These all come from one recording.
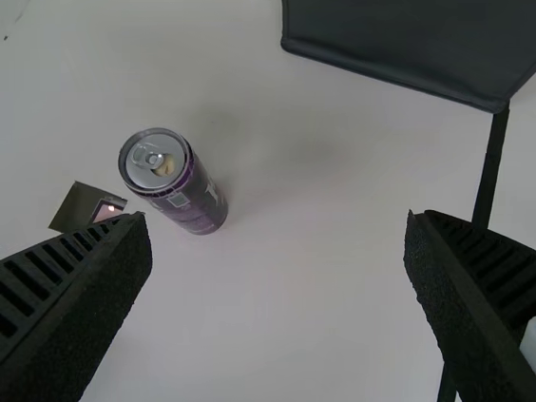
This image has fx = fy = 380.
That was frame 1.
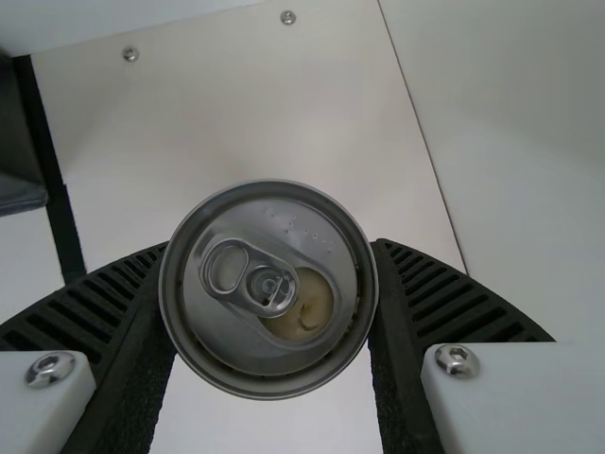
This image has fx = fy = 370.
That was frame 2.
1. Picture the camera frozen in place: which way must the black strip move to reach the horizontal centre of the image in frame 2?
Right.
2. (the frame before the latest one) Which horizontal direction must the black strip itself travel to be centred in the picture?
Left.
